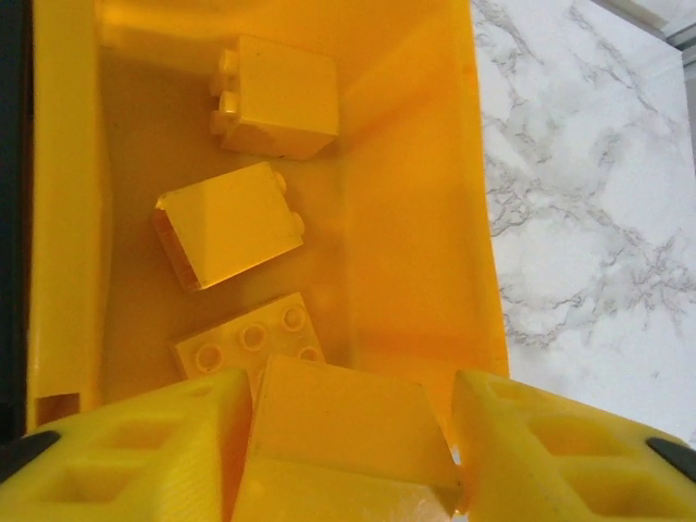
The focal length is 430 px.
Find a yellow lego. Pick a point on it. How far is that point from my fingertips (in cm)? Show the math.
Where the fingertips would meet: pixel (350, 392), depth ≈ 9.5 cm
Yellow lego: pixel (276, 91), depth ≈ 15.3 cm
Ahead = object depth − fingertip depth = 15.3 − 9.5 = 5.8 cm
Right of the fingertips ≈ -2.6 cm
Down from the fingertips ≈ -9.0 cm
Total distance = √(ahead² + right² + down²) = √(5.8² + (-2.6)² + (-9.0)²) = 11.0 cm
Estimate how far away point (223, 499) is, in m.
0.078
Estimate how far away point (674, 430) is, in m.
0.320
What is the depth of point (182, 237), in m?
0.131
